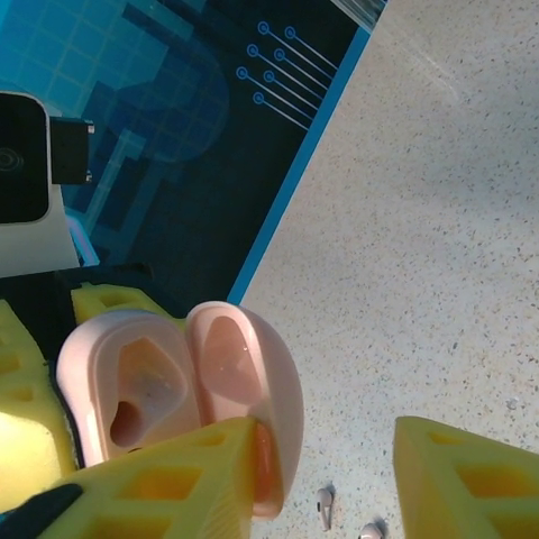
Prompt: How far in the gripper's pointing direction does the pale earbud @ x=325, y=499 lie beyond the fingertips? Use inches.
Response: 7.5 in

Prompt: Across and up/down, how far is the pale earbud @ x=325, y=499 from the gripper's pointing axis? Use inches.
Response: right by 0.1 in / down by 10.9 in

